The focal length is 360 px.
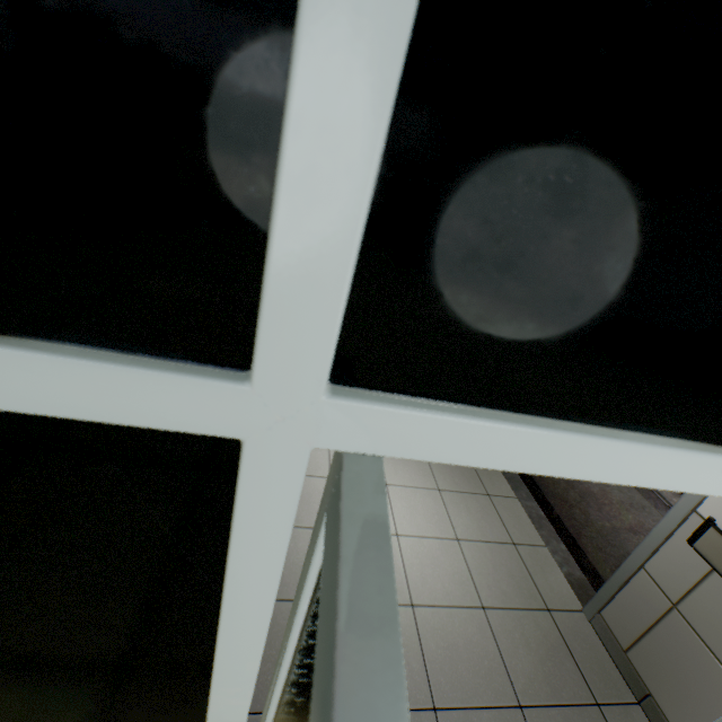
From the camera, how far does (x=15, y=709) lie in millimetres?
635

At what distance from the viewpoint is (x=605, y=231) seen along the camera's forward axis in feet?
1.13

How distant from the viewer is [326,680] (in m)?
0.24

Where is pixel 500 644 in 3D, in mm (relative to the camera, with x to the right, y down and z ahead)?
(852, 1735, 2207)

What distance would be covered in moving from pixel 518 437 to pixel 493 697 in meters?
2.38

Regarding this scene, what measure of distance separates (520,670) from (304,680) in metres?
2.41

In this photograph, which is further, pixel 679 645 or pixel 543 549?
pixel 543 549

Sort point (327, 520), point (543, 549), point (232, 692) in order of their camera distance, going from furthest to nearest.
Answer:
point (543, 549) → point (232, 692) → point (327, 520)

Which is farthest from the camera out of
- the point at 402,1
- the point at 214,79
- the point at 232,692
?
the point at 232,692

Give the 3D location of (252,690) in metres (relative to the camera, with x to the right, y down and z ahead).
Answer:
(-0.19, 0.58, 0.64)

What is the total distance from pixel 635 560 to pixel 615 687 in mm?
739

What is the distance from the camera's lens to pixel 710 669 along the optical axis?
183cm

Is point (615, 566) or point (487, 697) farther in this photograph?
point (615, 566)

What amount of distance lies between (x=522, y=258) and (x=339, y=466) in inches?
11.6

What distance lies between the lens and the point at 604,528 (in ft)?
11.0

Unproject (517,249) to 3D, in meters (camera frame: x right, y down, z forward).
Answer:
(0.15, -0.11, 0.34)

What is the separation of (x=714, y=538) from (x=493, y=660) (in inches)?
53.8

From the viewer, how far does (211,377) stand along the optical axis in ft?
1.14

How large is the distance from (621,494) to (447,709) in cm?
312

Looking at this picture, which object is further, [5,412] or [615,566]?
[615,566]

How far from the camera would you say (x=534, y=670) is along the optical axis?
6.97 feet

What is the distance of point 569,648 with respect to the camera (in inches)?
90.2

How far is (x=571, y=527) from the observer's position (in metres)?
3.26
